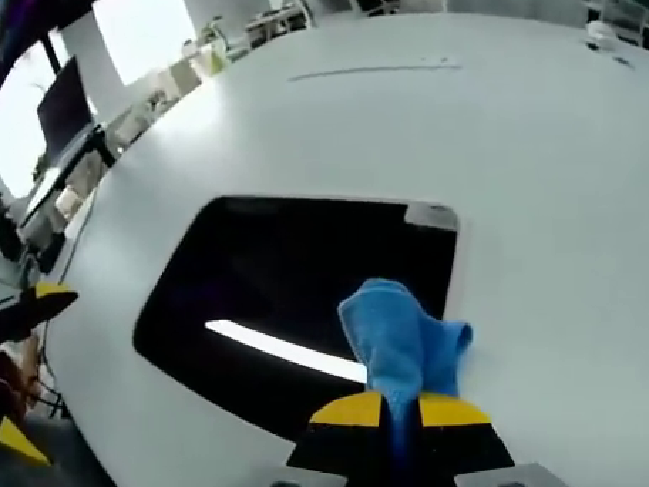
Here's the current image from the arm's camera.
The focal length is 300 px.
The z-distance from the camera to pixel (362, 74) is forty centimetres.
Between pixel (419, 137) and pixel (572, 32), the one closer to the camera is pixel (419, 137).
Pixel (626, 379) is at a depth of eight centimetres.
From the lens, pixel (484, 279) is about fifteen centimetres away.
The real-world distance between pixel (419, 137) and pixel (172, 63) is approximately five hundred nineteen centimetres.
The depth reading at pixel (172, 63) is three hundred seventy-six centimetres.
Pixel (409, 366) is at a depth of ten centimetres.
